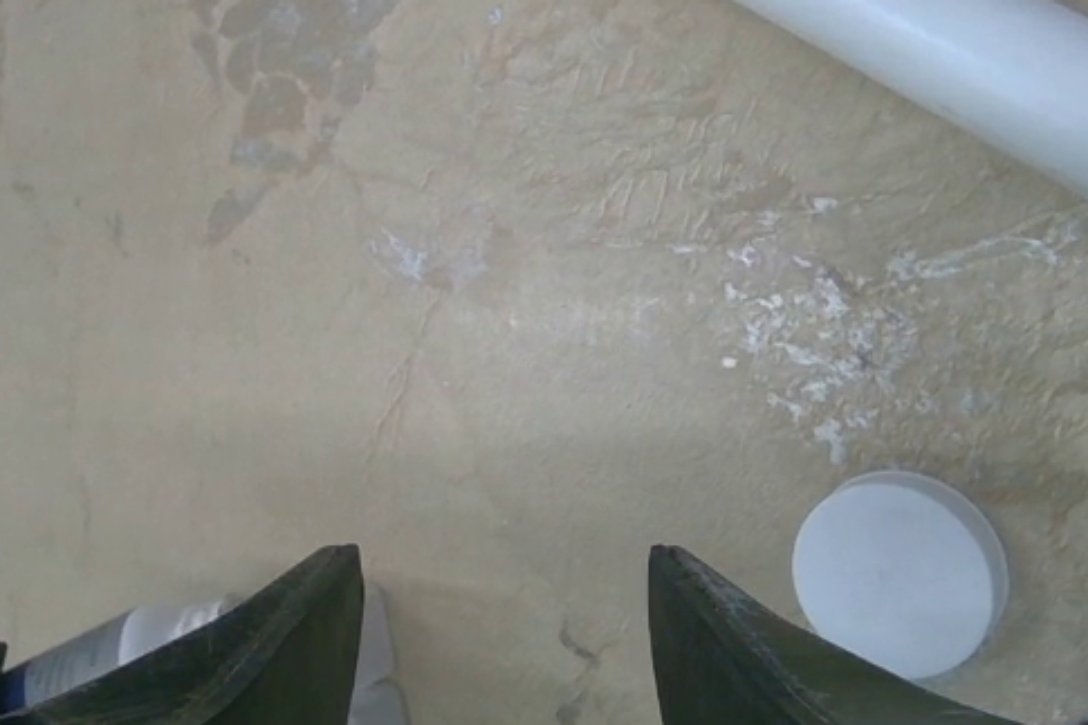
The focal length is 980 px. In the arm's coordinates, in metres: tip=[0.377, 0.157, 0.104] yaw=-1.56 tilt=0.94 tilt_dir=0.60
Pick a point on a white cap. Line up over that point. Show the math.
White cap: pixel (902, 582)
Where the gripper would land: (746, 460)
Offset right in the picture ≈ 0.037 m
Offset up in the picture ≈ -0.019 m
Picture right, in the arm's axes = (cos(yaw), sin(yaw)) = (cos(-1.56), sin(-1.56)) = (0.011, -1.000)
Picture up, in the arm's axes = (-sin(yaw), cos(yaw)) = (1.000, 0.011)
Move = offset right · picture right + offset up · picture up = 0.037 · (0.011, -1.000) + (-0.019) · (1.000, 0.011) = (-0.019, -0.037) m
Goal = tip + move = (0.377, 0.157) + (-0.019, -0.037) = (0.358, 0.120) m
Length of the move = √((-0.019)² + (-0.037)²) = 0.042 m
Already lined up (within 0.02 m)? 0.042 ≥ 0.02, so no
